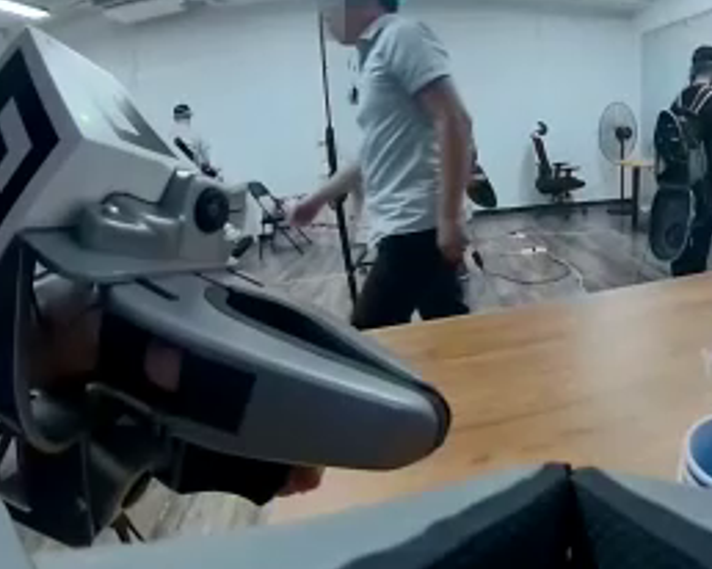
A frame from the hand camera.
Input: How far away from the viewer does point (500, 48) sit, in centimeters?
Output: Somewhere near 449.6 cm.
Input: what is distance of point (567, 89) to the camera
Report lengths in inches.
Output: Depth: 174.7 in.
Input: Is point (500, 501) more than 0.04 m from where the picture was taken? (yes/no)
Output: Yes.
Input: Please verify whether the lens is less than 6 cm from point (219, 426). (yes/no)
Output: No.
